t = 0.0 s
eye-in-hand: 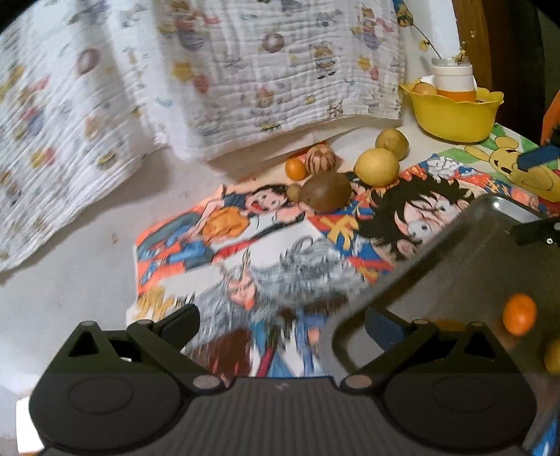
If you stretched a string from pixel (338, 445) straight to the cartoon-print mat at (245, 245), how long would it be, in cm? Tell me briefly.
Somewhere around 29.0 centimetres.
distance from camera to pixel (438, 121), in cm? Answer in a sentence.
It's 37.1 centimetres away.
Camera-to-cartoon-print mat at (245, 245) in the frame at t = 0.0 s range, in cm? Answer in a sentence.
It's roughly 31.9 centimetres from the lens.
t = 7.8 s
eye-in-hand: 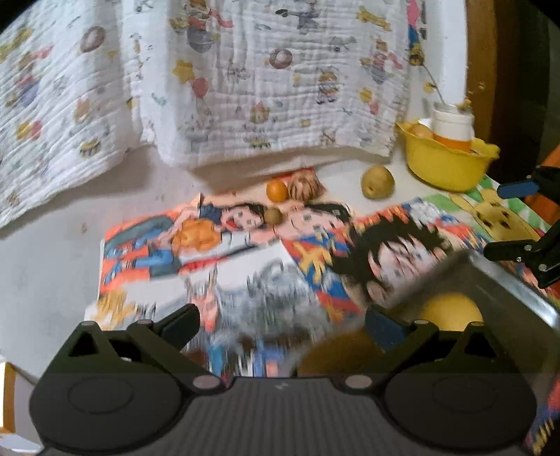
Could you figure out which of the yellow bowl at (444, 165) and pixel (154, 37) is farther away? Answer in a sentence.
The yellow bowl at (444, 165) sits farther back.
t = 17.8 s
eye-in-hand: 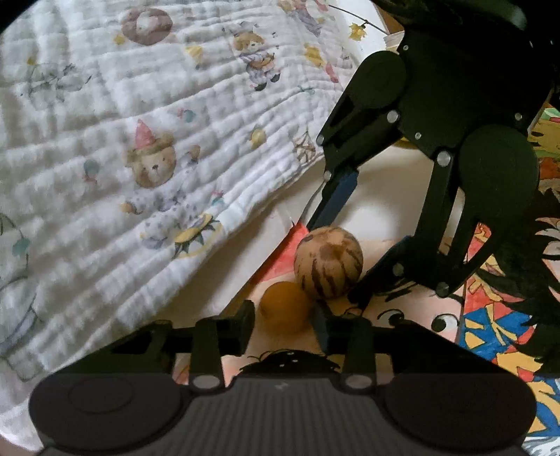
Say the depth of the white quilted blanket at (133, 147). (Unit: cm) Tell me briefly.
Approximately 10.4 centimetres.
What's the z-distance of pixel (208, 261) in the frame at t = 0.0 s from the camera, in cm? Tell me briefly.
Estimated at 31.4 centimetres.
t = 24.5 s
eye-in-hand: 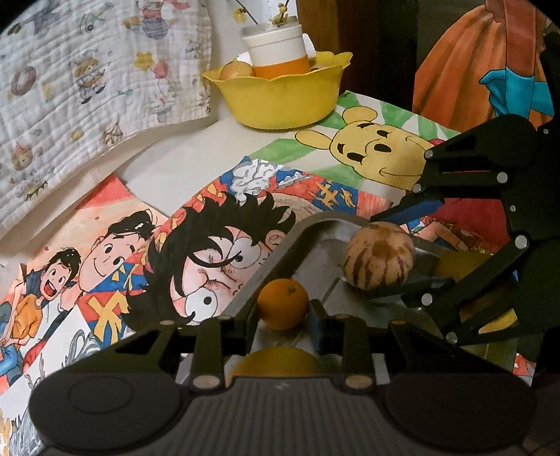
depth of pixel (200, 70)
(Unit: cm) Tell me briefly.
30.9 centimetres, roughly.
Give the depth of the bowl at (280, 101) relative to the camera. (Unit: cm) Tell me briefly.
Approximately 29.6 centimetres.
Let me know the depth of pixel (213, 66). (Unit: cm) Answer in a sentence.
It's 34.3 centimetres away.
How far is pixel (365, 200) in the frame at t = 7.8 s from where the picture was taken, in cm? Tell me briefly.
40.8 centimetres or so.
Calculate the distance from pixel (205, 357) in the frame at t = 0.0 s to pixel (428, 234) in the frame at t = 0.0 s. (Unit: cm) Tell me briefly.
About 26.0 centimetres.
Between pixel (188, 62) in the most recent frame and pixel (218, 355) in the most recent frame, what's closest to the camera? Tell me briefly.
Closer: pixel (218, 355) in the most recent frame
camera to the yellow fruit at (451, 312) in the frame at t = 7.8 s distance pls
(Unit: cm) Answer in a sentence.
That's 17.0 centimetres.
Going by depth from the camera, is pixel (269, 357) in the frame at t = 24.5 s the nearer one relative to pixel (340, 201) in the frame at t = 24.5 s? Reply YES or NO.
YES
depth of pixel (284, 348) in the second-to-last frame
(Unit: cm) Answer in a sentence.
I'd say 16.4 centimetres.
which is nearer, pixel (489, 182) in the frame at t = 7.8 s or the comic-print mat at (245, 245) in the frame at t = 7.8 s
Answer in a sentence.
The comic-print mat at (245, 245) in the frame at t = 7.8 s is in front.
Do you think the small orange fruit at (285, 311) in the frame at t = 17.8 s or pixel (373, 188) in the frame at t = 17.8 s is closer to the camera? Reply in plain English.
Going with the small orange fruit at (285, 311) in the frame at t = 17.8 s.
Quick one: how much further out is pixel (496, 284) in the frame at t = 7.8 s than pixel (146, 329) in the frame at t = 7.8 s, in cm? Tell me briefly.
About 14.9 centimetres.
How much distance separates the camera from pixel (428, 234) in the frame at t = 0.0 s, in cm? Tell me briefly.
About 25.7 centimetres from the camera.
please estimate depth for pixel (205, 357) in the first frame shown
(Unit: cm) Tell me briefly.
20.5 centimetres from the camera.
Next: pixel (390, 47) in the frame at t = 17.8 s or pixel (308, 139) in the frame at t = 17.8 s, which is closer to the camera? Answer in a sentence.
Pixel (308, 139) in the frame at t = 17.8 s is closer to the camera.
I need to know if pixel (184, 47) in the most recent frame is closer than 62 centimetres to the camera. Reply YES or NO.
YES
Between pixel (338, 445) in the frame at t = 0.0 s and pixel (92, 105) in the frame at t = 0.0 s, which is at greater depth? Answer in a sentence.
I think pixel (92, 105) in the frame at t = 0.0 s.
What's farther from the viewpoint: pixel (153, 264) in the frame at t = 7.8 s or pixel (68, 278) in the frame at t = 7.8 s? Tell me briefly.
Probably pixel (68, 278) in the frame at t = 7.8 s.
